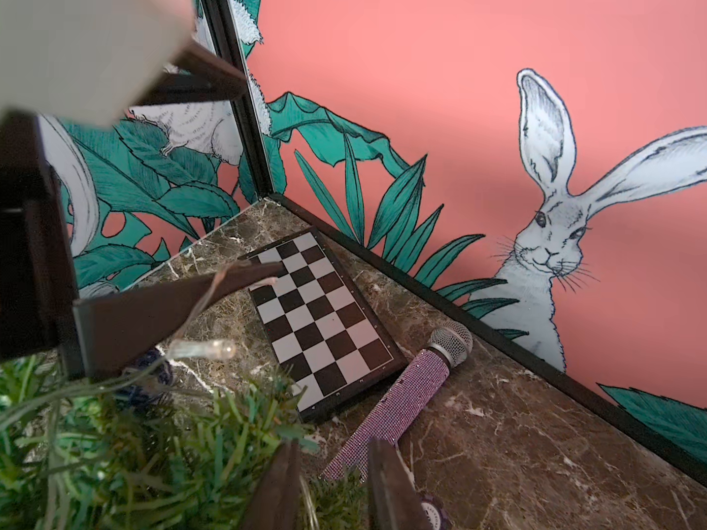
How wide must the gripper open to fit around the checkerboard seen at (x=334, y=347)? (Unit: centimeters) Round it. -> 14cm.
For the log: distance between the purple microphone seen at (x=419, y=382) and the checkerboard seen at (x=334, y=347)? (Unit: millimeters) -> 111mm.
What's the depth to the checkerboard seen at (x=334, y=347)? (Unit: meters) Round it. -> 0.43m.
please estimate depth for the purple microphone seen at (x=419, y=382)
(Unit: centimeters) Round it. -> 38cm.
